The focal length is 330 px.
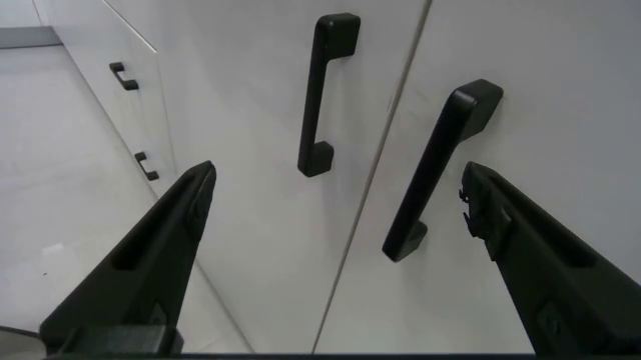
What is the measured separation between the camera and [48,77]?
1332 mm

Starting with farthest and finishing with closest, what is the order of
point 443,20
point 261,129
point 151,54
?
point 151,54, point 261,129, point 443,20

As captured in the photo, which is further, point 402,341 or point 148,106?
point 148,106

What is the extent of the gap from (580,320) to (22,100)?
1.663 meters

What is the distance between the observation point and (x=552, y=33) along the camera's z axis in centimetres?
10.1

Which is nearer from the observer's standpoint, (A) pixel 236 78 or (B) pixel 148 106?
(A) pixel 236 78

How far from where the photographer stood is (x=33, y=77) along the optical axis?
1.331m

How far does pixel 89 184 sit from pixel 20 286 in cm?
30.8

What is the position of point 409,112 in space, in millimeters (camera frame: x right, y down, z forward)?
(44, -32, 156)

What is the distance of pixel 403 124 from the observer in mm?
161

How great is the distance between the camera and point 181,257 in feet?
0.292

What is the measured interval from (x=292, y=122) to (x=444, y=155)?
14.1 cm

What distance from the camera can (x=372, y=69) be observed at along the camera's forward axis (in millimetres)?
165

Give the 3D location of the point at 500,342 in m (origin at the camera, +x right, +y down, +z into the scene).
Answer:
(0.088, 0.079, 0.157)

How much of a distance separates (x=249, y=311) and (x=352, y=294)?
0.328 metres

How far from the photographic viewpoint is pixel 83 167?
97.9cm

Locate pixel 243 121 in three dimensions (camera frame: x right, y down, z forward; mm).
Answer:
(-69, -55, 307)

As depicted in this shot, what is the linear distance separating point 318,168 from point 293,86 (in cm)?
6.0

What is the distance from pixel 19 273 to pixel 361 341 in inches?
33.78

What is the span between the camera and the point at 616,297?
6.4 centimetres

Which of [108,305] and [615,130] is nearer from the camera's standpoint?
[108,305]

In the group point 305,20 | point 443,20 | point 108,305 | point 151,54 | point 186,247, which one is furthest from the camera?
point 151,54

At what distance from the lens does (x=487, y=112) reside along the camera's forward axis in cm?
12.0
